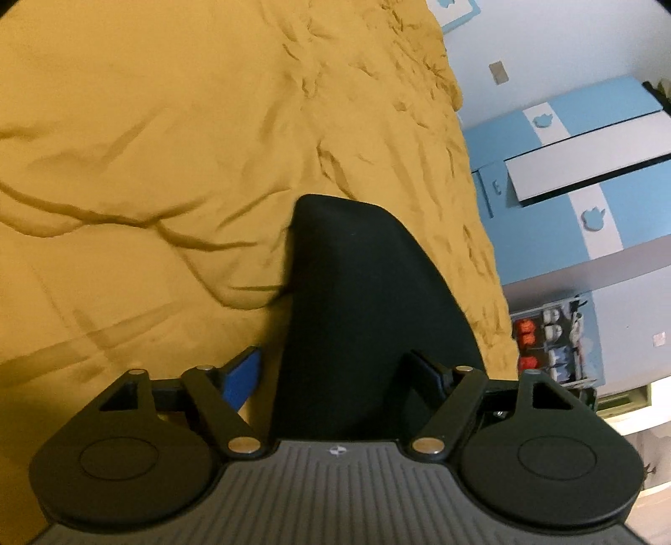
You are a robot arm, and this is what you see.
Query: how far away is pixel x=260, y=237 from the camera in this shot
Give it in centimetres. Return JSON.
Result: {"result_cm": 14.2}
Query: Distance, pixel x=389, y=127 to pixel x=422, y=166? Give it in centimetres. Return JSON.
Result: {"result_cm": 9.3}
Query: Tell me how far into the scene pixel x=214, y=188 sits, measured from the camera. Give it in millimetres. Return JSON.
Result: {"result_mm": 125}
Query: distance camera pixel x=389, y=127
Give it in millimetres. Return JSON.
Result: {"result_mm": 364}
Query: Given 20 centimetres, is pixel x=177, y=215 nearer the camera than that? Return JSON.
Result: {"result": true}
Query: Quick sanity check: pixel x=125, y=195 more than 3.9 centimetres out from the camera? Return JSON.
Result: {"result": true}
